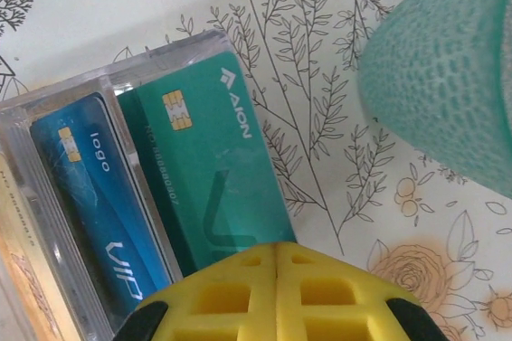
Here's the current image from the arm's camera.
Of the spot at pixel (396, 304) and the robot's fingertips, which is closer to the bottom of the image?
the spot at pixel (396, 304)

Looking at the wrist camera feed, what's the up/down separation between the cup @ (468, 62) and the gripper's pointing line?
up 5.4 centimetres

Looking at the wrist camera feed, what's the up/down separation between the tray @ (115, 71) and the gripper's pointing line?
up 4.5 centimetres

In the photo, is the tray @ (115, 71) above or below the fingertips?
above

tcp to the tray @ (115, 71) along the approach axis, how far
2.3 centimetres

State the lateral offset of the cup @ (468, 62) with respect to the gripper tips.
right 3.6 centimetres

